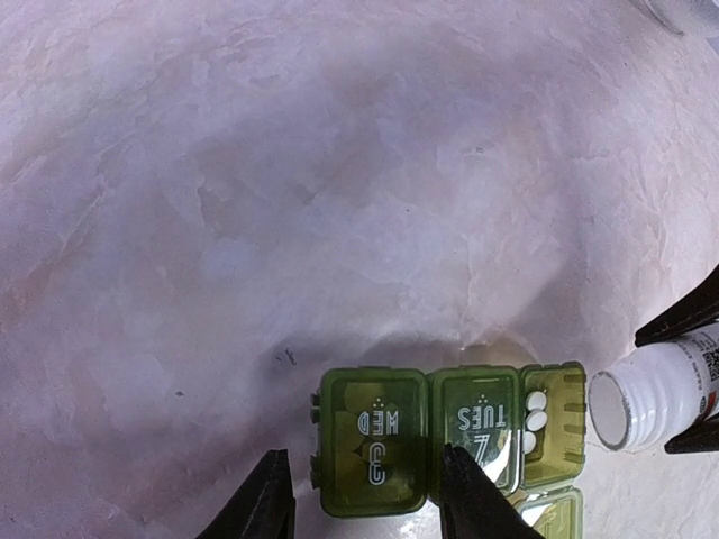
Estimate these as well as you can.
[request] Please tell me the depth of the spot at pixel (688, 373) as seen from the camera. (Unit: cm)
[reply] Approximately 8.7cm.
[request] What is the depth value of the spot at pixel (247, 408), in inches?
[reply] 4.4in, roughly.
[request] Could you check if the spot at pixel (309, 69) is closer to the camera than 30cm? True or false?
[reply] True.
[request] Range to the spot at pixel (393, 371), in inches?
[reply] 4.0in or so.
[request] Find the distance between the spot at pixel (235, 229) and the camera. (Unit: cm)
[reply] About 12.5cm from the camera.
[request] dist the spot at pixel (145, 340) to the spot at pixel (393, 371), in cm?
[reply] Close to 7.7cm.
